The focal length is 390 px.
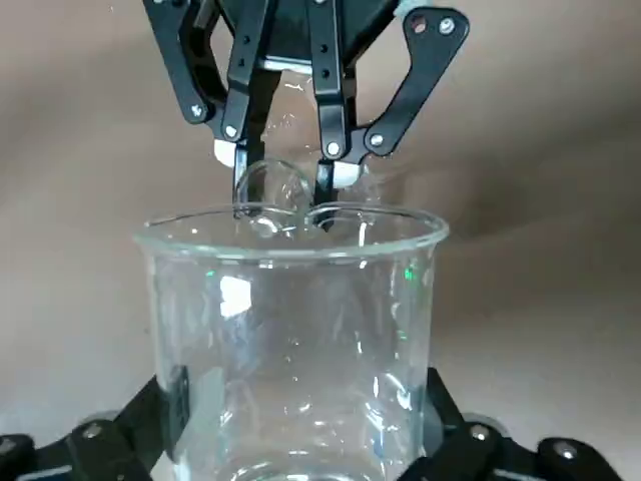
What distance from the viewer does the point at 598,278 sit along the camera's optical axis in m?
0.326

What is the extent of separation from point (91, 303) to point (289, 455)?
255 millimetres

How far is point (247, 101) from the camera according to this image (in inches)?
6.60

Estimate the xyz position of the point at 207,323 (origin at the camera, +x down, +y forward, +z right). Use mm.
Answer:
(36, 182, -54)

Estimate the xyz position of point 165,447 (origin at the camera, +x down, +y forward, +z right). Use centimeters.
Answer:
(6.5, 12.3, -5.0)

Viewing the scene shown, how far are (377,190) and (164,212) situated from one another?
18.5 centimetres

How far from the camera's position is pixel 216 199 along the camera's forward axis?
1.102 feet

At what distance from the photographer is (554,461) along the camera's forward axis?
0.280ft

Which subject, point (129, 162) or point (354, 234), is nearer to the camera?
point (354, 234)

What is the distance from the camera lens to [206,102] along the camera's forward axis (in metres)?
0.175

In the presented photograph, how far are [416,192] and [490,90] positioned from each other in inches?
4.21

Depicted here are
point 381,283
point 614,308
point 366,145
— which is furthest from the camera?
point 614,308

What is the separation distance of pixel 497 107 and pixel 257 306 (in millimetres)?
269

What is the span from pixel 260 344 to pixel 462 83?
0.900 feet

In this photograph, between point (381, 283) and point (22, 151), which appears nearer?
point (381, 283)

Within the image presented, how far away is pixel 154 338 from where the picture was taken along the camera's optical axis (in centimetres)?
33.2

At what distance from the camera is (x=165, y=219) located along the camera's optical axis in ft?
1.092

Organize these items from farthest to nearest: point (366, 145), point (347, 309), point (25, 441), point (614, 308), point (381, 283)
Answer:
point (614, 308)
point (381, 283)
point (347, 309)
point (366, 145)
point (25, 441)

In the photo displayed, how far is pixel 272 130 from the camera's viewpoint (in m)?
0.334

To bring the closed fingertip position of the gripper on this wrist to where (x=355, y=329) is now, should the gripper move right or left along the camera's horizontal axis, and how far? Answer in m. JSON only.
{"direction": "right", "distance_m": 0.027}

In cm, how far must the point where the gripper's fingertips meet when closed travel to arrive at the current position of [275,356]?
4.5

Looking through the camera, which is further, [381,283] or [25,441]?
[381,283]

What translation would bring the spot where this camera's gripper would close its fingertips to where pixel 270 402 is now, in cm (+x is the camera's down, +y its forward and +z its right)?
(2.4, 3.0, -1.6)

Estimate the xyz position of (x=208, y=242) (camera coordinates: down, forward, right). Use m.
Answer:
(-0.003, 0.258, -0.075)

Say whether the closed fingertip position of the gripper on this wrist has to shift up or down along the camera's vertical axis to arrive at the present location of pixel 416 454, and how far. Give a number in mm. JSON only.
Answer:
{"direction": "down", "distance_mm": 63}

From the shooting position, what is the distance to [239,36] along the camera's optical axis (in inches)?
6.12

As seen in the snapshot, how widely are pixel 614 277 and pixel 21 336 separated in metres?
0.518
